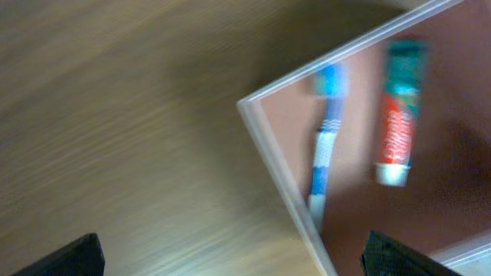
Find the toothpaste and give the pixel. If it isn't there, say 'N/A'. column 397, row 117
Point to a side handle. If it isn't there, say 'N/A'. N/A
